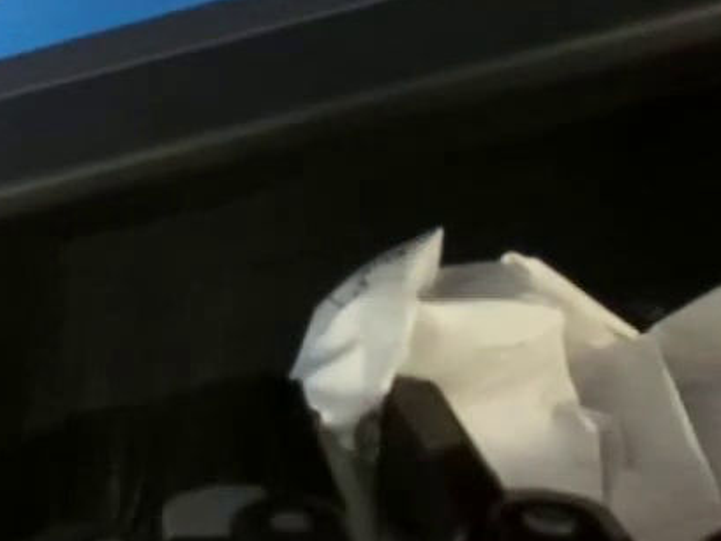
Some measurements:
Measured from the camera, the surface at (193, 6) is 19.1 cm away.
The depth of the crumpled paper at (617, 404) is 17.6 cm.
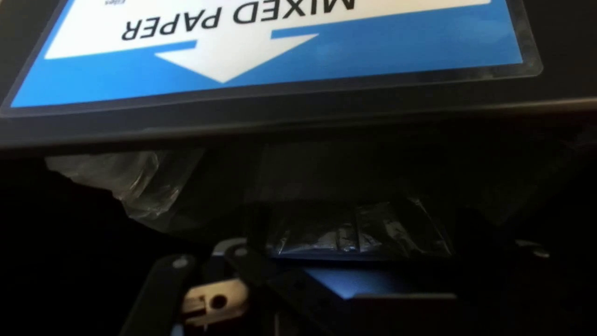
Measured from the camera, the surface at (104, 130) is 18.3 cm away.
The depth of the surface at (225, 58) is 18.4 cm.
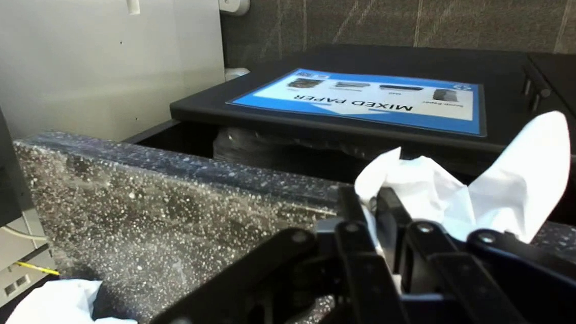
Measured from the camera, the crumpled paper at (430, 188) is 16.3 cm away.
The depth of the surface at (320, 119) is 40.4 cm.
